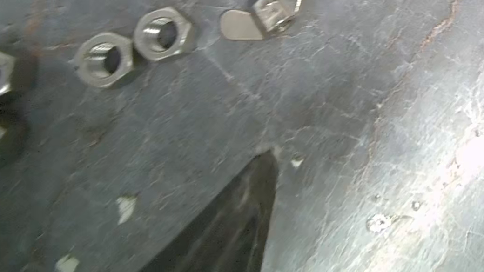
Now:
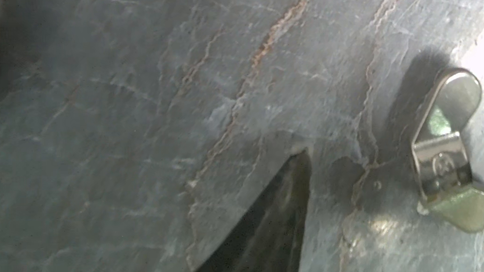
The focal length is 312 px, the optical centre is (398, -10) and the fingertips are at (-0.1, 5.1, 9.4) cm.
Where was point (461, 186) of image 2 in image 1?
out of view
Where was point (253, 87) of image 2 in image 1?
[419, 58]
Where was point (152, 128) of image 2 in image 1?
[364, 68]
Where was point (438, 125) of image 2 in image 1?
out of view
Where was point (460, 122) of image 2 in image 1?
out of view
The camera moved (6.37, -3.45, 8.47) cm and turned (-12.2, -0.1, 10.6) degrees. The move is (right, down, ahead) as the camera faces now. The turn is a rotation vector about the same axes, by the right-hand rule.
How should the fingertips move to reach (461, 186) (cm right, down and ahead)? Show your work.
Same point in image 1: out of view, so can't triangulate
Depth ≈ 10.1 cm
Right of the camera ≈ 2.0 cm
Down from the camera ≈ 6.0 cm
Offset = (right, down, depth) − fingertips = (2.0, 6.0, 10.1) − (-0.1, 5.1, 9.4) = (2.1, 0.9, 0.7) cm
Between the fingers? maybe
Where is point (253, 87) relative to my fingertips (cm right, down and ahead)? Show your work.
Same point in image 1: (419, 58)
Lens distortion: small
Corrected for the turn = (419, 58) rotated by (12.2, 0.1, -10.6) degrees = (425, -14)
Shift in x = 425 − 253 = 172 px
Pixels from centre = 425 − 398 = 27 px
Depth = (focal length × move right − pixels from centre × move ahead) ÷ shift = (312 × 6.37 − 27 × 8.47) ÷ 172 = (1987.44 − 228.69) ÷ 172 = 1758.75 ÷ 172 = 10.2 cm
Right of the camera ≈ -4.8 cm
Down from the camera ≈ 3.0 cm
Offset = (right, down, depth) − fingertips = (-4.8, 3.0, 10.2) − (-0.1, 5.1, 9.4) = (-4.7, -2.1, 0.8) cm
Between the fingers? no
